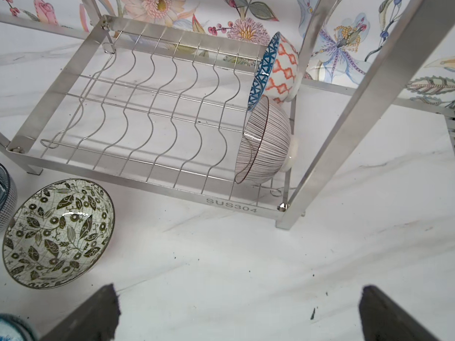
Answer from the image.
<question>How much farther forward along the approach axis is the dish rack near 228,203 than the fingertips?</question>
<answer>Around 190 mm to go.</answer>
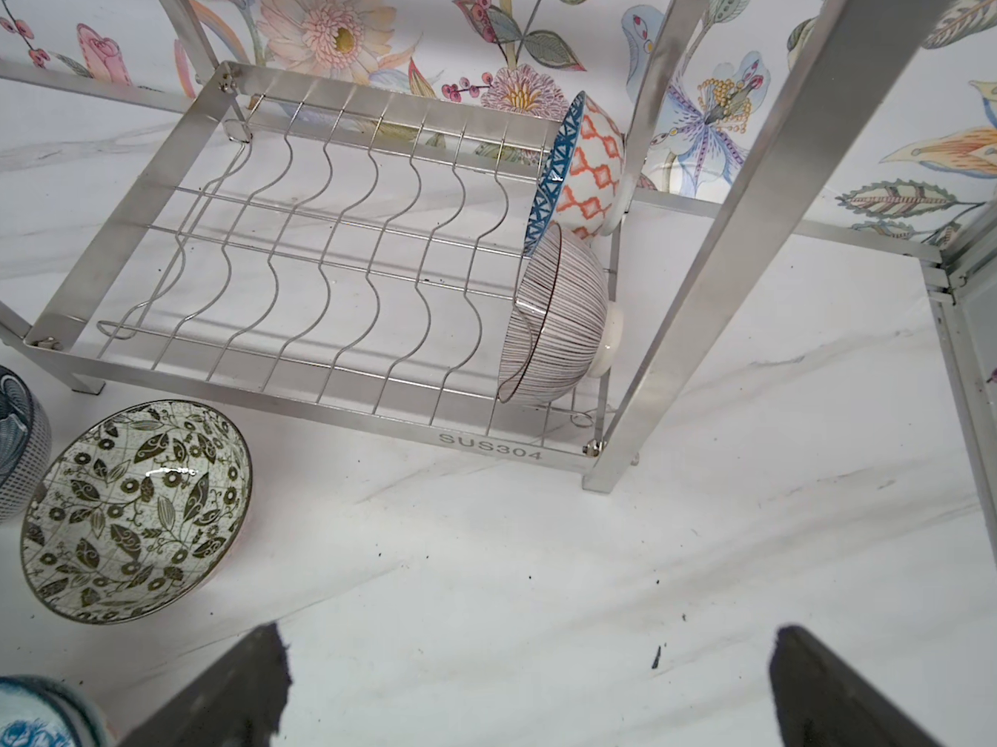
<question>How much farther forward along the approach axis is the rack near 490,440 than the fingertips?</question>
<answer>Around 199 mm to go.</answer>
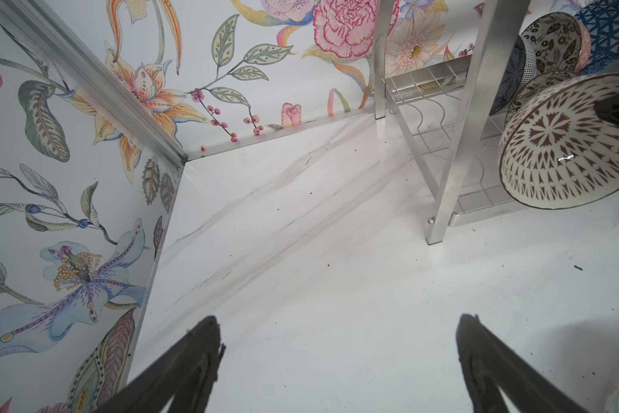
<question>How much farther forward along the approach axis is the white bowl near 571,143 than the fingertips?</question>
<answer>Around 155 mm to go.</answer>
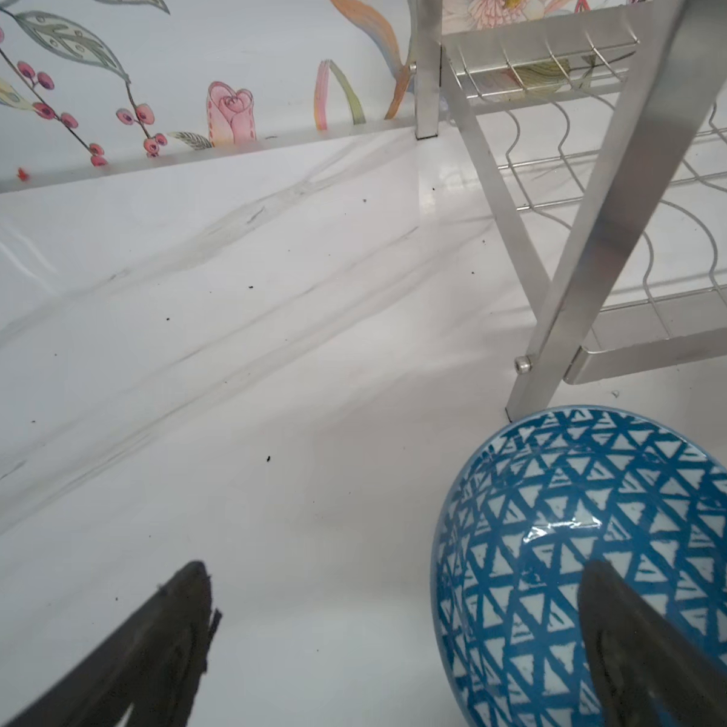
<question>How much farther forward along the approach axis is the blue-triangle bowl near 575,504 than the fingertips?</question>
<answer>Around 72 mm to go.</answer>
